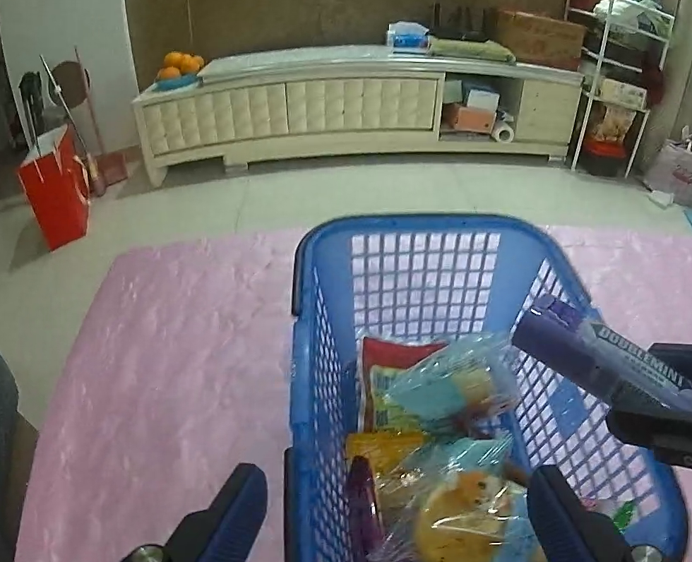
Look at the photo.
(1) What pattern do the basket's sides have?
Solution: The basket's sides have an open grid of small holes.
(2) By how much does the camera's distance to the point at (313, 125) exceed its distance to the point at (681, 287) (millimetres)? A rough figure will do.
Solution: 1092 mm
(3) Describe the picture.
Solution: A blue plastic basket holding packaged items stands on a pink surface, with a gripper holding a purple Doublemint container at the right and a long cream cabinet in the background.
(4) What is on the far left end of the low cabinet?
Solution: It is a pile of orange fruit on a blue dish.
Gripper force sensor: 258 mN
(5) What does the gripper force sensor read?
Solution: 258 mN
